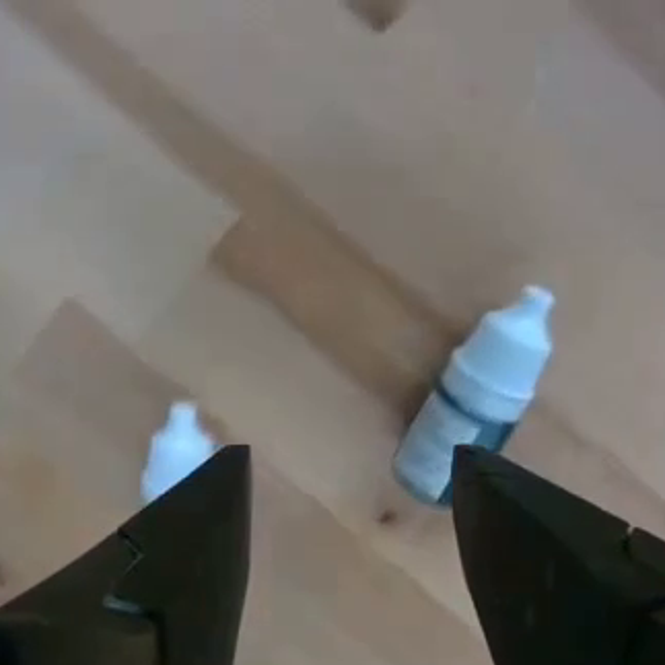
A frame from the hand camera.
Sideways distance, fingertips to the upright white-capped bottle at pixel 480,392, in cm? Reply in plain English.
I'd say 2.5 centimeters right.
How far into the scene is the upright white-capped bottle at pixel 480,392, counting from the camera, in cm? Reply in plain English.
I'd estimate 13.3 centimeters.
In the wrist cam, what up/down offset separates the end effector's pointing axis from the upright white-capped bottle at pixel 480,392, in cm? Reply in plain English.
Looks like 0.4 centimeters up.
